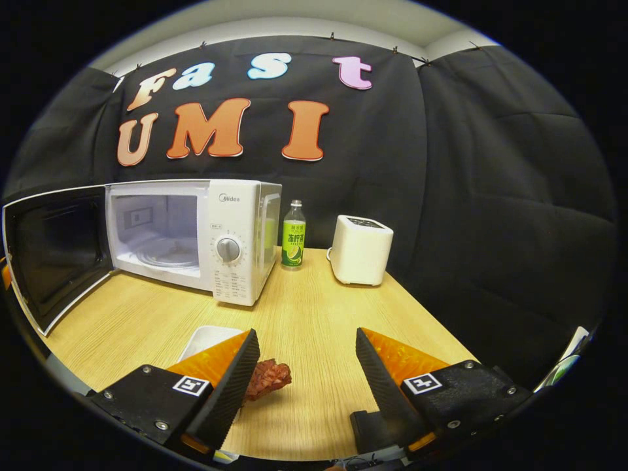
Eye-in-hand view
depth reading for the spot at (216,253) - 31.8 cm
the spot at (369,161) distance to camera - 73.1 cm
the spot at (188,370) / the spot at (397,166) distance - 87.4 cm
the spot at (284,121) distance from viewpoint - 66.2 cm
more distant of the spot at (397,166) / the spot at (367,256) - the spot at (397,166)
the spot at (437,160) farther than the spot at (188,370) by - 62.6 cm
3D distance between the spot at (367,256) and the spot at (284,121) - 61.8 cm
